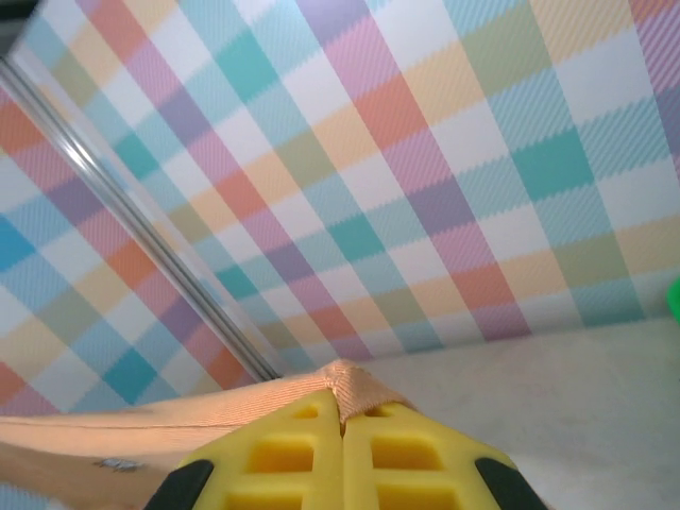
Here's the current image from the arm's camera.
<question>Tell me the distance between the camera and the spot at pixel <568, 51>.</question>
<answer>512 millimeters</answer>
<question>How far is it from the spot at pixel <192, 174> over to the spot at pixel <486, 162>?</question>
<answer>561 millimeters</answer>
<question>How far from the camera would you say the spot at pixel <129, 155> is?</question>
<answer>875 millimeters</answer>
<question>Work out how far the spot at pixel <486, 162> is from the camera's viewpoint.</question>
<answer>624 millimeters</answer>
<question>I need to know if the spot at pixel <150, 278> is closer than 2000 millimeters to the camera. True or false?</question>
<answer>true</answer>
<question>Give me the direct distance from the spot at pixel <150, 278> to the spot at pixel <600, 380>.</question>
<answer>911 millimeters</answer>
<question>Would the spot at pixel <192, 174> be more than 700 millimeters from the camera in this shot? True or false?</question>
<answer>true</answer>
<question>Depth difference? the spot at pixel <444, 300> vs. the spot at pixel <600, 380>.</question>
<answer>182 millimeters</answer>
